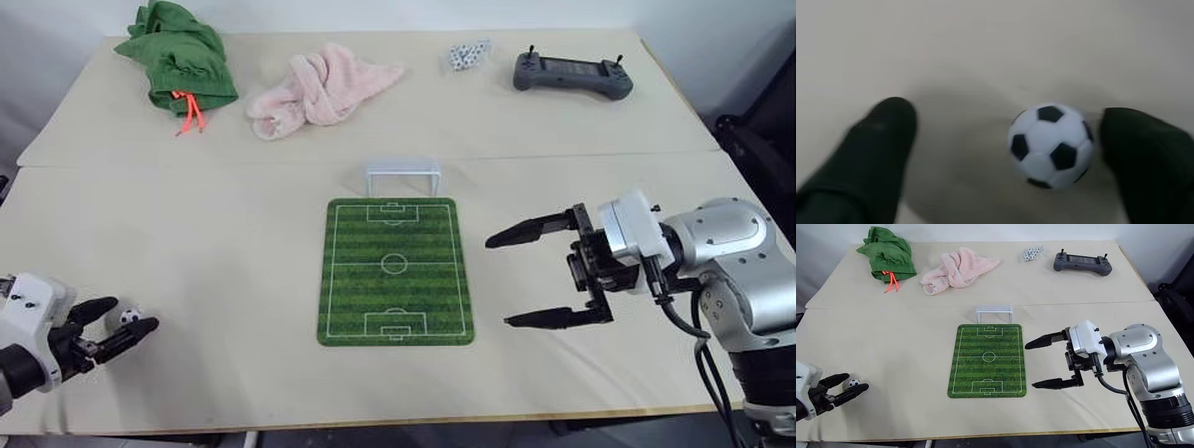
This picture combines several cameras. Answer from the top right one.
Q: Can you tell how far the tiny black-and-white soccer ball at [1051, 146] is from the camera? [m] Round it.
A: Roughly 0.08 m from the viewpoint.
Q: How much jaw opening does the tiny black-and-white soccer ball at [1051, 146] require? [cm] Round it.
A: 2 cm
